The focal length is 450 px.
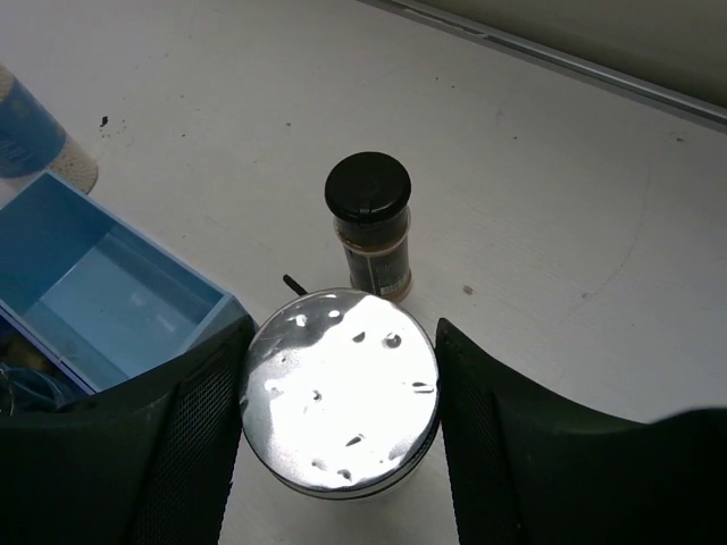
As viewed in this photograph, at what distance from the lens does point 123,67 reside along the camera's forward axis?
0.43 m

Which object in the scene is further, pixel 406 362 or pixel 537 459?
pixel 406 362

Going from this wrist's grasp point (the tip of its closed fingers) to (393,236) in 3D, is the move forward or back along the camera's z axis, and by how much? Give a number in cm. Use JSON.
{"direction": "forward", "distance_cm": 7.3}

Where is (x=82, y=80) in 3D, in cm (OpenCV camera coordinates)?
(-27.5, -19.4, 42.9)

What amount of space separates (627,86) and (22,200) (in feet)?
1.49

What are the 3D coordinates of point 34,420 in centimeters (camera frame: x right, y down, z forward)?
(-4.6, 2.0, 6.1)

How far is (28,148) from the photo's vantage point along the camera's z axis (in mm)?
308

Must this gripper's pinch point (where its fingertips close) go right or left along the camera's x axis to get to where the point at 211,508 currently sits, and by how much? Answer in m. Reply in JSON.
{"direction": "left", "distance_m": 0.030}

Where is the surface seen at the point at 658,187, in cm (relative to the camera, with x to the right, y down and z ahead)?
(20.9, -6.5, 31.3)

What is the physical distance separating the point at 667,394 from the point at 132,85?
1.622ft

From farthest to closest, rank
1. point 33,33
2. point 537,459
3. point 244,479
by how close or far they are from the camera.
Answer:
point 33,33
point 244,479
point 537,459

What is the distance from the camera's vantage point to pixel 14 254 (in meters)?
0.28

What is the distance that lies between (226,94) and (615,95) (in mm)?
330

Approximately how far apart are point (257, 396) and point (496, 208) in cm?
24.7

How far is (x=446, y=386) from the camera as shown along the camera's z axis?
0.13 meters

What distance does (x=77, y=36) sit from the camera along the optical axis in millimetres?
462

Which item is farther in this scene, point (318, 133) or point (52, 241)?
point (318, 133)

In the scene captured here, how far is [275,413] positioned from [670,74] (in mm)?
438

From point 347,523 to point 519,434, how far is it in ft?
0.66

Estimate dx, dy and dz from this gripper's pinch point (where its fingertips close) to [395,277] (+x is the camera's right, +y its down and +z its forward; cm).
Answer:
(2.5, -1.7, 11.4)

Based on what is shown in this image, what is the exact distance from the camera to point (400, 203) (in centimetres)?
20.3

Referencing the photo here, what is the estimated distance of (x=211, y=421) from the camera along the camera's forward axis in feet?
0.34

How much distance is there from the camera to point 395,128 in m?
0.36

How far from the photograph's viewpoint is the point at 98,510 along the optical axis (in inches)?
2.50

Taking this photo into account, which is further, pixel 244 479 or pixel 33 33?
pixel 33 33

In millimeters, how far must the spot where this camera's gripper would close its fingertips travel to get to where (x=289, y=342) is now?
28

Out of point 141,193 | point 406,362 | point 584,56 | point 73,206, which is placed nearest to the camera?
point 406,362
